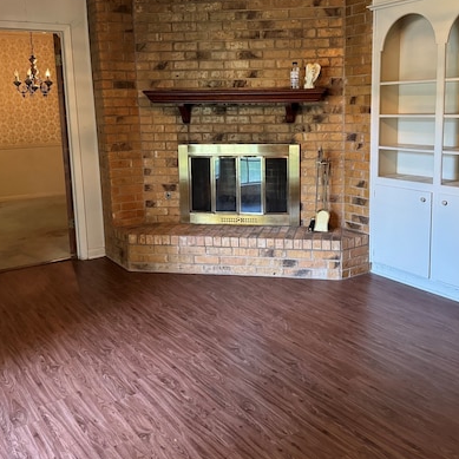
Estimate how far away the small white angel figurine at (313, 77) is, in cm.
410.2
